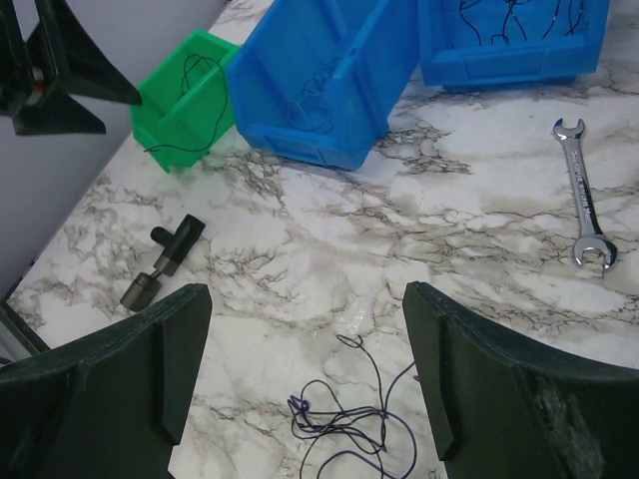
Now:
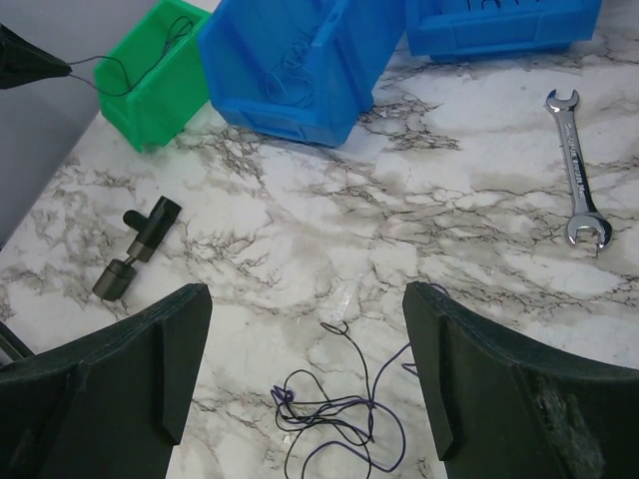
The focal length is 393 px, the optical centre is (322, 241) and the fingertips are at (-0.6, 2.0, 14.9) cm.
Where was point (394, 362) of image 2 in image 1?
[406, 375]
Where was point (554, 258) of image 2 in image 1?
[561, 278]
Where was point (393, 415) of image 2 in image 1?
[406, 425]
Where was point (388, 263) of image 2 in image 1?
[402, 281]
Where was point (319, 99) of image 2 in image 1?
[338, 125]
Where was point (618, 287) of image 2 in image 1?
[624, 307]
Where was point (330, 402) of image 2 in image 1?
[345, 412]
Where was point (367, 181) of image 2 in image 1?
[382, 202]
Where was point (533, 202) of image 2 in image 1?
[541, 224]
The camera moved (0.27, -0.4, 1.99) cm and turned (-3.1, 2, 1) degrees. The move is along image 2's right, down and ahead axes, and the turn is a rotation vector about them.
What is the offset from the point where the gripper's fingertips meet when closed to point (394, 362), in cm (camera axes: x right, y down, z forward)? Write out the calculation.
Match in image 1: (406, 375)
Lens distortion: small
Without the rotation = (406, 375) rotated by (3.1, -2, -1) degrees = (393, 350)
Parallax in y = 350 − 362 = -12 px
Pixels from centre = 350 − 241 = 109 px
Depth = (focal length × move down − pixels from centre × move ahead) / parallax = (393 × (-0.4) − 109 × 1.99) / (-12) = (-157.2 − 216.91) / (-12) = -374.11 / (-12) = 31.2 cm
Right of the camera = (x − centre x) × depth / focal length = (394 − 322) × 31.2 / 393 = 5.7 cm
Down from the camera = (y − centre y) × depth / focal length = (362 − 241) × 31.2 / 393 = 9.6 cm
Offset = (right, down, depth) − fingertips = (5.7, 9.6, 31.2) − (-0.6, 2.0, 14.9) = (6.3, 7.6, 16.3) cm
Would the fingertips close on that exact spot? no
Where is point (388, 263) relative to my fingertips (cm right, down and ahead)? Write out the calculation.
Match in image 1: (402, 281)
Lens distortion: small
Without the rotation = (402, 281) rotated by (3.1, -2, -1) degrees = (388, 258)
Parallax in y = 258 − 263 = -5 px, too small to triangulate
Depth by eye ≈ 33.7 cm
Right of the camera = (x − centre x) × depth / focal length = (388 − 322) × 33.7 / 393 = 5.7 cm
Down from the camera = (y − centre y) × depth / focal length = (263 − 241) × 33.7 / 393 = 1.9 cm
Offset = (right, down, depth) − fingertips = (5.7, 1.9, 33.7) − (-0.6, 2.0, 14.9) = (6.3, -0.1, 18.8) cm
Would the fingertips close on that exact spot? no
